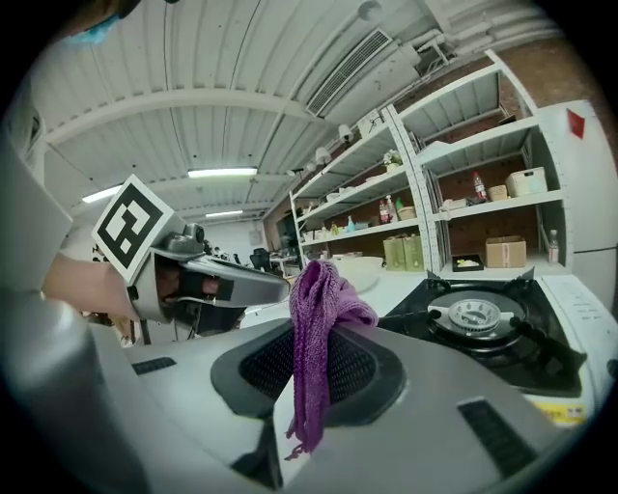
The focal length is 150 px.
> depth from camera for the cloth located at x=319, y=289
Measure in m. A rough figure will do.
The cloth located at x=319, y=289 sits about 0.09 m away.
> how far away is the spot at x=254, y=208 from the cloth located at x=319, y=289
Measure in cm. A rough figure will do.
Around 551 cm.
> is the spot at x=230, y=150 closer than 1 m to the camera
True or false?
false
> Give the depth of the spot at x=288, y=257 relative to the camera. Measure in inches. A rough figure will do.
The camera is 144 in from the spot at x=288, y=257.
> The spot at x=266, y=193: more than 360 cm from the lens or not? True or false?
true
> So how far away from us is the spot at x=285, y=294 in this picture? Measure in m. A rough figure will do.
Close to 0.15 m.
